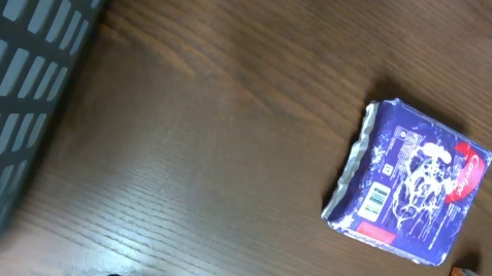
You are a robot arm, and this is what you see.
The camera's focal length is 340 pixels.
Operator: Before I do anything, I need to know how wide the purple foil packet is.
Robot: 0.124 meters.
